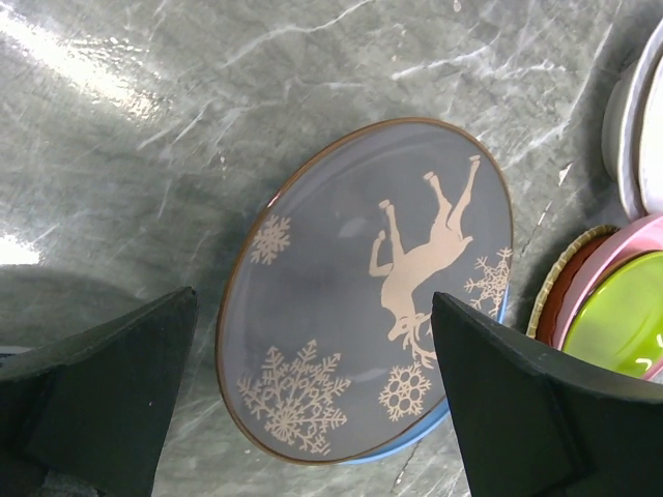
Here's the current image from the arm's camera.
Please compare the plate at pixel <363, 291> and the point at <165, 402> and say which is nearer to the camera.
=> point at <165, 402>
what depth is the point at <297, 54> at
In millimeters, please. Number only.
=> 214
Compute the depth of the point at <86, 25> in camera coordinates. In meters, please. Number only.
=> 0.168
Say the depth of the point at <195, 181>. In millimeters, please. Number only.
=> 204
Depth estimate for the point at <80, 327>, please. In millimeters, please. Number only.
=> 194
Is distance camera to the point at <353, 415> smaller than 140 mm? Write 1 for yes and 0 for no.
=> 0
